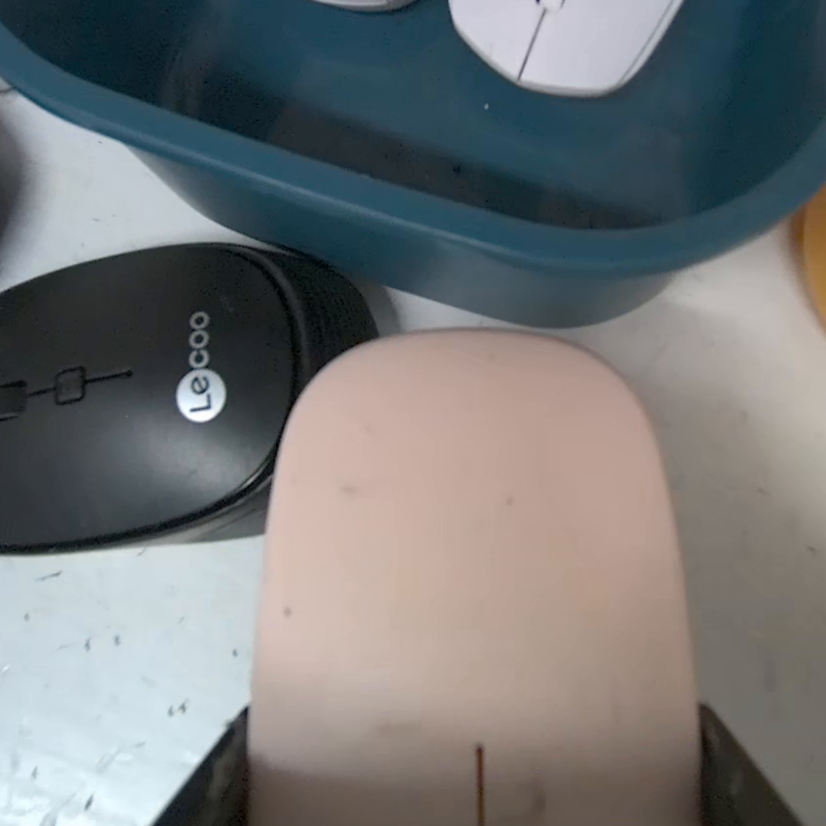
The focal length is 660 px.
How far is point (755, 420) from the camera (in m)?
0.155
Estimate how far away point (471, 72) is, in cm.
17.4
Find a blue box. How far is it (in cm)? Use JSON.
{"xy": [331, 127], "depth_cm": 17.1}
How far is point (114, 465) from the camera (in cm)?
12.5
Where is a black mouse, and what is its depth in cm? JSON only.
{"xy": [118, 383], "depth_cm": 12.8}
